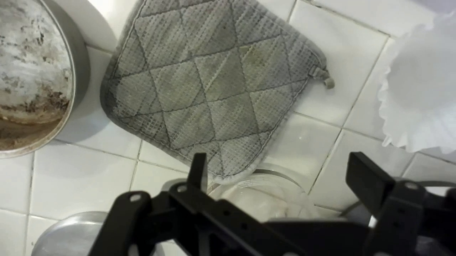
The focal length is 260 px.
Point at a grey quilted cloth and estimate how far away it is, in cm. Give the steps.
Pixel: (210, 81)
Endpoints: (126, 23), (283, 126)
Span in the image = √((283 − 126)² + (126 − 23)²) = 188 px
Actual span ≈ 20.1 cm
Distance = focal length × actual span / span in the image = 260 × 20.1 / 188 = 27.8 cm
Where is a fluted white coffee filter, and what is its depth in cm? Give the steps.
Pixel: (424, 81)
Endpoints: (416, 28), (416, 151)
Span in the image = 151 − 28 = 123 px
Actual span ≈ 13.1 cm
Distance = focal length × actual span / span in the image = 260 × 13.1 / 123 = 27.7 cm
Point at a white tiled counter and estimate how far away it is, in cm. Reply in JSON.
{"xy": [89, 178], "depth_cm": 31.7}
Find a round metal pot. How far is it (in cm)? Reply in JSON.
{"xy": [34, 70], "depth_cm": 26.7}
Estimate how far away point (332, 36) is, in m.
0.278
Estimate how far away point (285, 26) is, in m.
0.272
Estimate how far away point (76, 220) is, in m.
0.322
